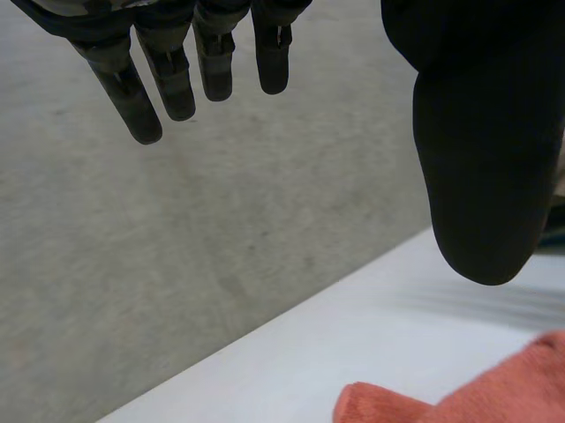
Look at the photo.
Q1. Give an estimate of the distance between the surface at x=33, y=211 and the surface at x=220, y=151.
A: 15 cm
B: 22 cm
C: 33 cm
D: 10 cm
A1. C

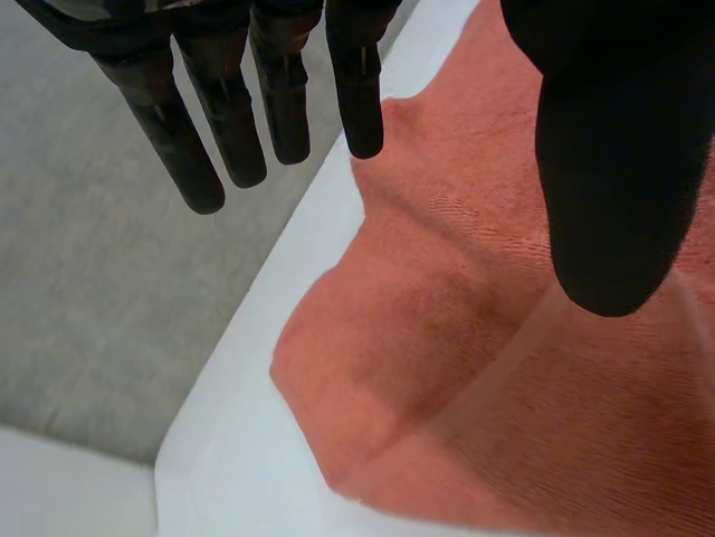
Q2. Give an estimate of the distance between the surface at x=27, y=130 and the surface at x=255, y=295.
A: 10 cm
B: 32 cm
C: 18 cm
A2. B

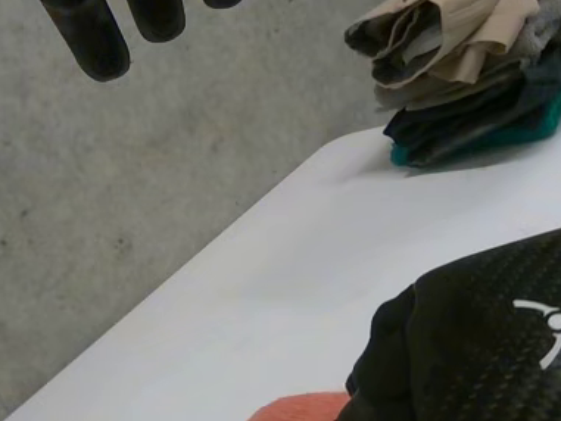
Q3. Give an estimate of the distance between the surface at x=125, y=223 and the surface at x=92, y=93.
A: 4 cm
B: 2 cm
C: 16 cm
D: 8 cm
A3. C

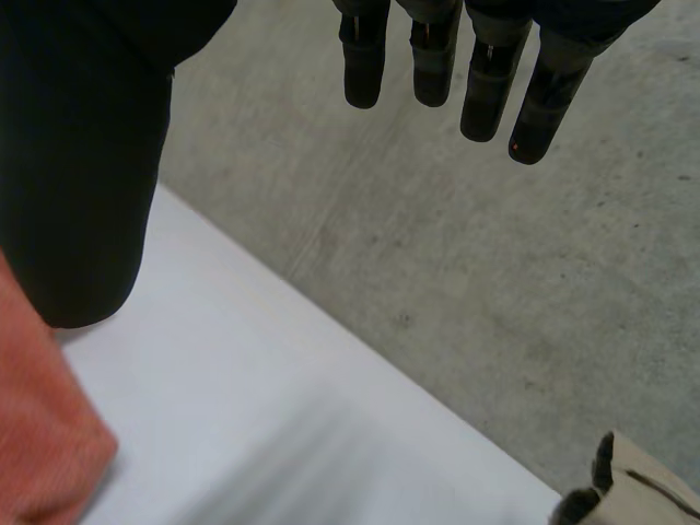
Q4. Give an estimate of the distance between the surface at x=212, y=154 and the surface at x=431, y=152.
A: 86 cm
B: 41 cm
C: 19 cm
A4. B

